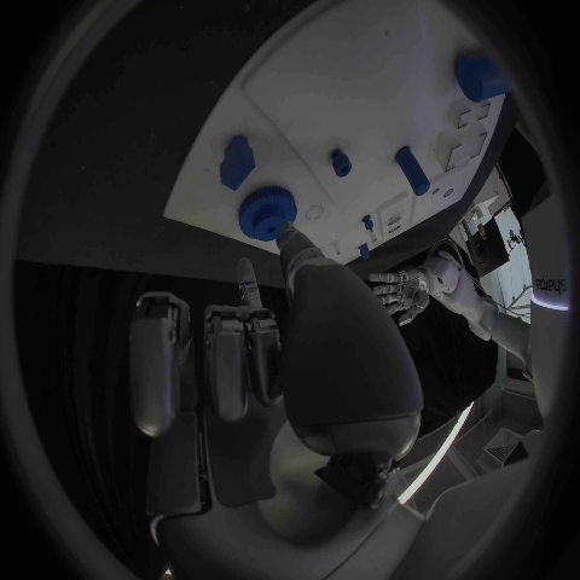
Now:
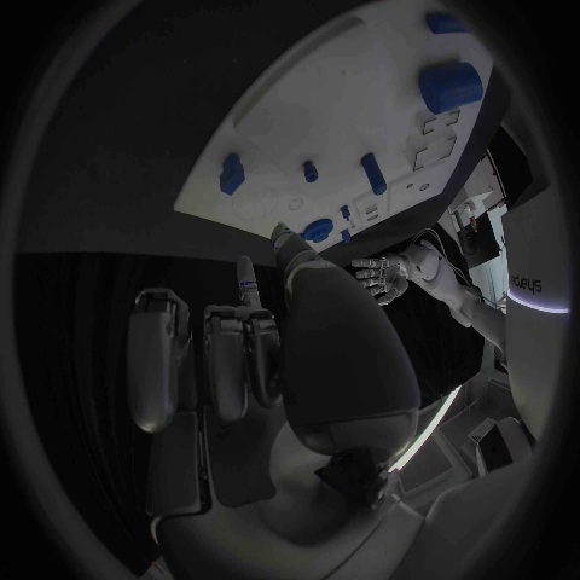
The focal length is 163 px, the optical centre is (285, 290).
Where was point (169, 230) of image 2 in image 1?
[163, 241]
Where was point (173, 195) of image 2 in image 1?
[165, 193]
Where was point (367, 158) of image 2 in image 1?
[403, 153]
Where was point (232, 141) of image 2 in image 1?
[239, 117]
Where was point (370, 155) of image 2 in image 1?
[406, 149]
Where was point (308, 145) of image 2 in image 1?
[339, 128]
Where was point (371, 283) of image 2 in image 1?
[390, 299]
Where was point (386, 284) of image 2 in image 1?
[405, 300]
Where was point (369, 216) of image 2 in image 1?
[390, 228]
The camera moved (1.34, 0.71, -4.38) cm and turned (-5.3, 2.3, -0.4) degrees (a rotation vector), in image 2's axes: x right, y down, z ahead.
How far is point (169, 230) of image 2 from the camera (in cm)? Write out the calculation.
Match in image 1: (163, 241)
Lens distortion: too large to triangulate
Estimated depth ≈ 19.2 cm
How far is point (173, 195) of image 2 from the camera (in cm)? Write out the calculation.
Match in image 1: (165, 193)
Lens distortion: too large to triangulate
Estimated depth ≈ 14.5 cm
